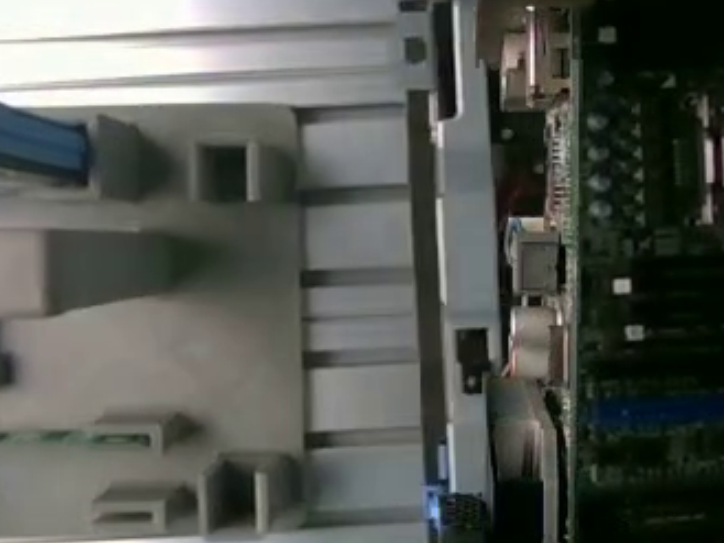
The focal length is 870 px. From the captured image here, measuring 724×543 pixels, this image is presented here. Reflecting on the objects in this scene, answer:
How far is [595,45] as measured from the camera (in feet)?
1.27

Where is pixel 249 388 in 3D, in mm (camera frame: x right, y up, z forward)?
(-53, -57, 434)

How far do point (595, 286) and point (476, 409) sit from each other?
162 millimetres

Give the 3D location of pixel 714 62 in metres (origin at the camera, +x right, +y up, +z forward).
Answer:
(0.165, 0.099, 0.387)

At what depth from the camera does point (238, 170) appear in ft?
1.31

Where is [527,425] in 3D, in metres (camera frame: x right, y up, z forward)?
(0.028, -0.026, 0.144)

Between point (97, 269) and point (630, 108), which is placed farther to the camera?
point (630, 108)

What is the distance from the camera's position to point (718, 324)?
0.39 metres

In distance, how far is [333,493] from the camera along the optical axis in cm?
43.5

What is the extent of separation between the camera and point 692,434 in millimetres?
396

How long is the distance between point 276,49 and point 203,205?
8.4 centimetres

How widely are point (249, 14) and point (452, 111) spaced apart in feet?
0.64

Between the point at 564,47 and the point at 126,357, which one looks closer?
the point at 564,47

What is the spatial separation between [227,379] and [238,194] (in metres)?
0.09

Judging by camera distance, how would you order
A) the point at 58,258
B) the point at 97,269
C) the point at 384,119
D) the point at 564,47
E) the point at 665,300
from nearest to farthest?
the point at 564,47 < the point at 58,258 < the point at 97,269 < the point at 665,300 < the point at 384,119

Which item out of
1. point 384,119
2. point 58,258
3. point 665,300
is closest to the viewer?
point 58,258

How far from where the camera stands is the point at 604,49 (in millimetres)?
390

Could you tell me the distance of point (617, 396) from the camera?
0.40 metres

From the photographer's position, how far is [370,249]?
430mm

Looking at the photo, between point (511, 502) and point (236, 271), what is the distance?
31.0 centimetres

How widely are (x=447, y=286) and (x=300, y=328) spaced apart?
185mm

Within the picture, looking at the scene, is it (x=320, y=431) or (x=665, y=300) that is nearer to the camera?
(x=665, y=300)

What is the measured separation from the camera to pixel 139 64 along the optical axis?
44.0 cm
